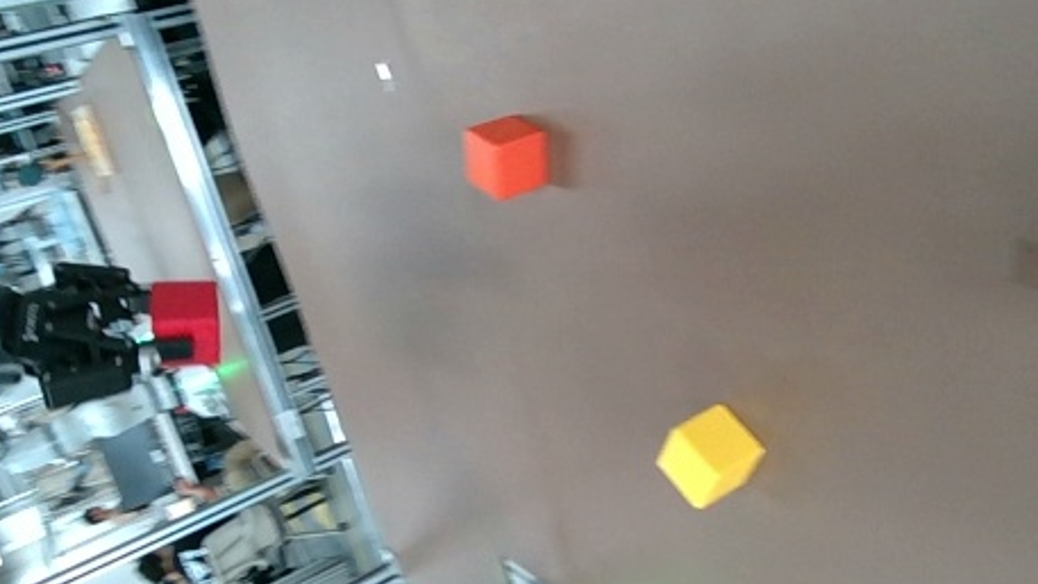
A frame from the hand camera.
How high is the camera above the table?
Approx. 15.8 in.

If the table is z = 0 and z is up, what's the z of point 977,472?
Approx. 0.0 in.

